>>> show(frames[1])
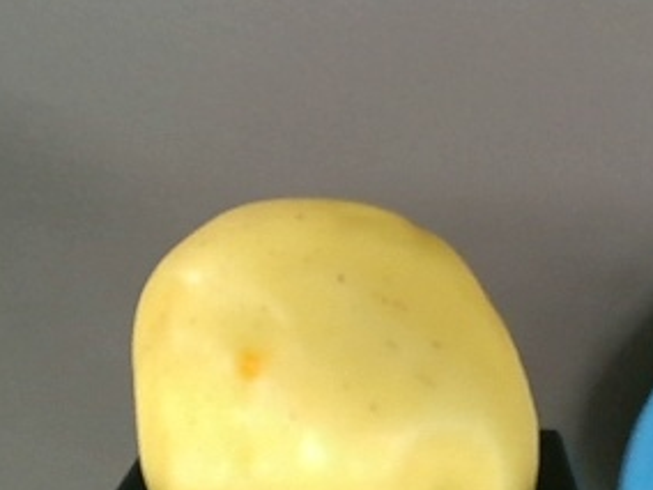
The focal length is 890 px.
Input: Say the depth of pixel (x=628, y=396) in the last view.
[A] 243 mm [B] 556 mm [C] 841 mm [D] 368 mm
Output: [D]
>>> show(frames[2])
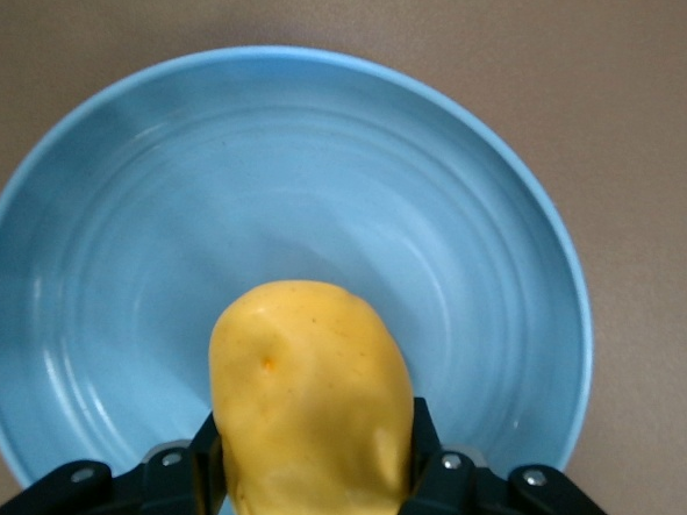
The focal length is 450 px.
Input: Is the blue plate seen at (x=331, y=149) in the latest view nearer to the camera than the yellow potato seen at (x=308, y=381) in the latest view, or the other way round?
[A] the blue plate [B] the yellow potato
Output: [B]
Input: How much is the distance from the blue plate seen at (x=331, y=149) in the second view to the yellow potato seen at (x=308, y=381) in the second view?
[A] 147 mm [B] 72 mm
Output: [B]
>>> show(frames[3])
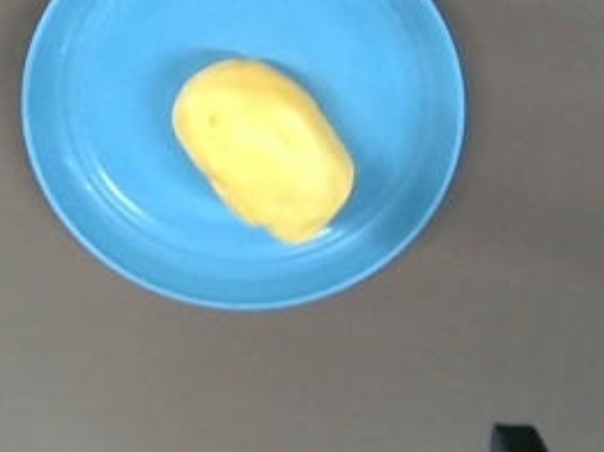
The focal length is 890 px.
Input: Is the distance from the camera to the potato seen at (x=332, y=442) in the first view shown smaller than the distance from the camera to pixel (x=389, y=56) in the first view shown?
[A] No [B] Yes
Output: [B]
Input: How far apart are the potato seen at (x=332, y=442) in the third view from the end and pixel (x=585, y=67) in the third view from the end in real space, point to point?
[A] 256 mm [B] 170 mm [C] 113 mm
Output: [A]
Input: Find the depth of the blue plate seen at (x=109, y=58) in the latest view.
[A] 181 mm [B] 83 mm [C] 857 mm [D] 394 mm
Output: [D]
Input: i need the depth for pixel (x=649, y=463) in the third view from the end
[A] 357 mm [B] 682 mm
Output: [A]
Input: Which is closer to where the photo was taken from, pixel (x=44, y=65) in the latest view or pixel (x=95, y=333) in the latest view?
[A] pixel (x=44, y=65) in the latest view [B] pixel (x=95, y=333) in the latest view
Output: [A]
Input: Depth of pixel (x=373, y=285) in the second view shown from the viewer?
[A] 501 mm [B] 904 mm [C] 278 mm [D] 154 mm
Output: [D]
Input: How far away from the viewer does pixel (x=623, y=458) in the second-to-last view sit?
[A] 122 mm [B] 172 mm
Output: [B]
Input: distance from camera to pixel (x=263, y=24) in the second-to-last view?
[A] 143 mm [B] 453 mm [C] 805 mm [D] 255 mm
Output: [A]
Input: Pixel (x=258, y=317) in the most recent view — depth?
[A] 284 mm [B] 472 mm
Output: [B]
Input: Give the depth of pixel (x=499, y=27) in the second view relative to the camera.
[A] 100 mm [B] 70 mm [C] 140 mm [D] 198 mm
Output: [C]
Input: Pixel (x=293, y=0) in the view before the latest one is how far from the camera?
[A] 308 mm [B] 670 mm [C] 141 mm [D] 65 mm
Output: [C]
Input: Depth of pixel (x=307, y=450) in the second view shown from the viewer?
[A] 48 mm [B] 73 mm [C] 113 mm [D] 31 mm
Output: [C]
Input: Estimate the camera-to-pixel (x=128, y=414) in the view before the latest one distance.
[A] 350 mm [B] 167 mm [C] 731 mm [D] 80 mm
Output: [B]
